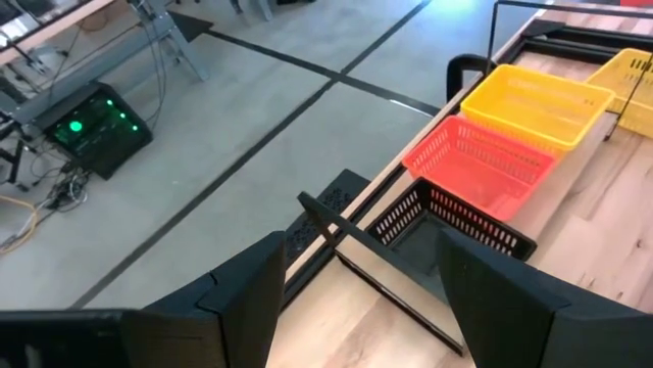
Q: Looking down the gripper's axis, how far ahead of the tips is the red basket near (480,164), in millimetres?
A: 373 millimetres
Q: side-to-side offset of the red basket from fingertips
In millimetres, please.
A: Right by 210 millimetres
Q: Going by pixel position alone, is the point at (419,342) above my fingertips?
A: No
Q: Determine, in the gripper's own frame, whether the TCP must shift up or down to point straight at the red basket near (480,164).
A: Down
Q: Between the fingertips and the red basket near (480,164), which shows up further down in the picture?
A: The fingertips
